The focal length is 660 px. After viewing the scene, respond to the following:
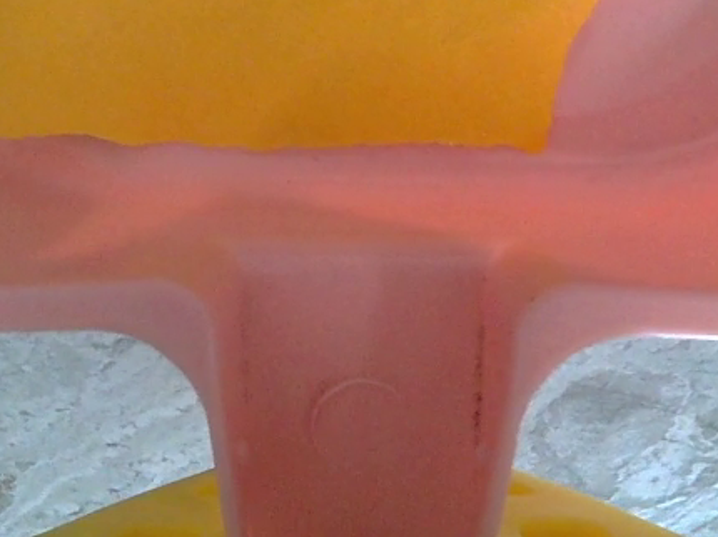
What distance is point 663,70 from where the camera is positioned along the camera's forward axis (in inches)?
3.10

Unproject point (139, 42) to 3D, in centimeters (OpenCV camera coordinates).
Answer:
(-2.7, -2.8, 8.0)

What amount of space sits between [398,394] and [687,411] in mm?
106

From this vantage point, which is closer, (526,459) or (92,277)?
(92,277)

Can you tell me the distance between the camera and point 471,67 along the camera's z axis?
0.262ft

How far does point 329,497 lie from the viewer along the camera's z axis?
0.061 m

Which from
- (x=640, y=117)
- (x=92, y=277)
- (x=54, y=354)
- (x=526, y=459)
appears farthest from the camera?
(x=526, y=459)

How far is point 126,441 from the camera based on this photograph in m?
0.135

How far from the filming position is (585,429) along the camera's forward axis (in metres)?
0.140

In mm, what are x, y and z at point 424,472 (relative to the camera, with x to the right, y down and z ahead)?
(6, 19, 61)

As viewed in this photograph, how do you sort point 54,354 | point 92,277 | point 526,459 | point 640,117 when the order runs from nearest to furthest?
point 92,277, point 640,117, point 54,354, point 526,459

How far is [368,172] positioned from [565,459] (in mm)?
102

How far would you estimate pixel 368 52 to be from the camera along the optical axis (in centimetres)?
8.0

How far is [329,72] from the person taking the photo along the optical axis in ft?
0.264

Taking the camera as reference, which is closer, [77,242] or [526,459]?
[77,242]

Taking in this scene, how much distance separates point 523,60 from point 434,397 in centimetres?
4.5

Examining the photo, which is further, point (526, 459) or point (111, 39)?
point (526, 459)

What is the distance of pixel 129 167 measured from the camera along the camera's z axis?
2.90 inches

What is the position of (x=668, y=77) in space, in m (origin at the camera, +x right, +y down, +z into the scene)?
(0.037, -0.023, 0.078)

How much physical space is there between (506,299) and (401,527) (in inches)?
0.97

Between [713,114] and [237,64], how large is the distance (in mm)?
57

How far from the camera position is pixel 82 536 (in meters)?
0.070
